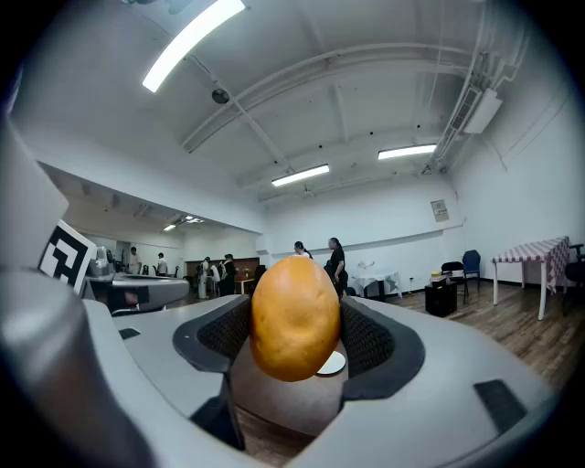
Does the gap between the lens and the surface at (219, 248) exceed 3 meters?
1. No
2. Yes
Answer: 2
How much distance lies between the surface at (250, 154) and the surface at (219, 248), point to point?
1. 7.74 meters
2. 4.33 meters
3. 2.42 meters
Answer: 2
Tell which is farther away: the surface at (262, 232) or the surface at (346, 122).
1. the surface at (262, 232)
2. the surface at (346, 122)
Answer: 1
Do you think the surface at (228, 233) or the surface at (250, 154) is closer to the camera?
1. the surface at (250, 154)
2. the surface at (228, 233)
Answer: 1
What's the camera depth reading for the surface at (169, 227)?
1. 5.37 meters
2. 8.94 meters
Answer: 1
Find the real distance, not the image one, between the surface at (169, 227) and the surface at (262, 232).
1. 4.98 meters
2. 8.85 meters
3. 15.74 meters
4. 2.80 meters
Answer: 1
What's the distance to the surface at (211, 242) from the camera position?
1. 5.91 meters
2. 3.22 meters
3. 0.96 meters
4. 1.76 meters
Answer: 1
